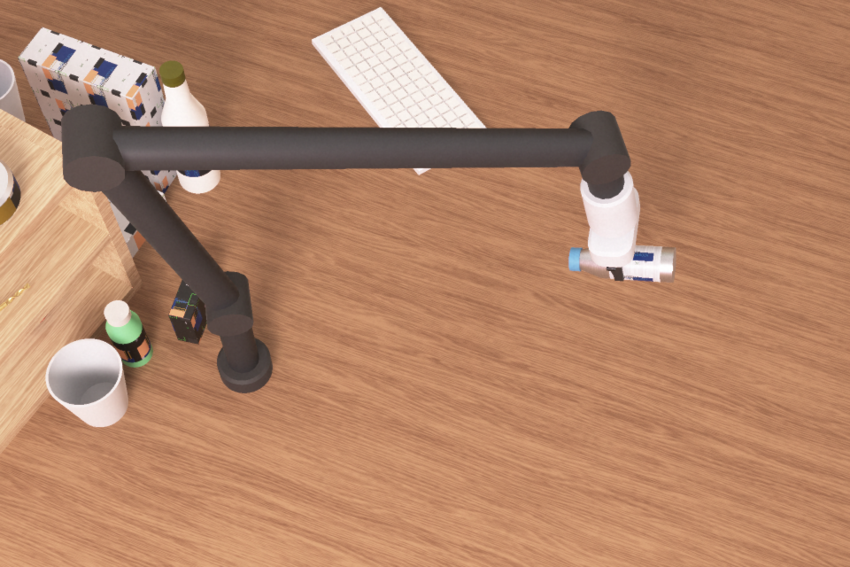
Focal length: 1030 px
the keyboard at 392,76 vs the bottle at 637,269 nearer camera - the bottle
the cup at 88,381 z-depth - 1.32 metres
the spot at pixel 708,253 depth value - 1.46 metres
